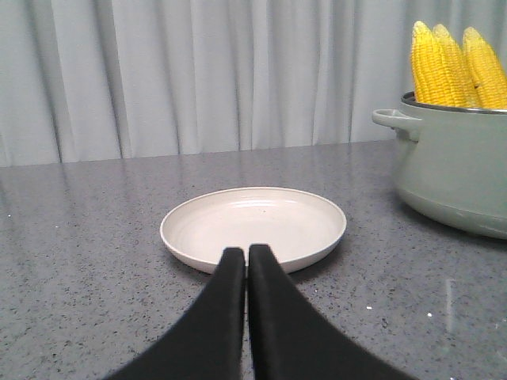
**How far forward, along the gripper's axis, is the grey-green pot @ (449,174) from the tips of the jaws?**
26.1 centimetres

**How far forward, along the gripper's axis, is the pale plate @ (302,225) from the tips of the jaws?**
29.4 centimetres

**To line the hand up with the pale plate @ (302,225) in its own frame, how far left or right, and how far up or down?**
right by 7.1 centimetres; down by 14.9 centimetres

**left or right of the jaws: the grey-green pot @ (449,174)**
right

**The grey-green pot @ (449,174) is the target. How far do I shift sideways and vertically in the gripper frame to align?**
right by 20.8 centimetres; down by 7.4 centimetres

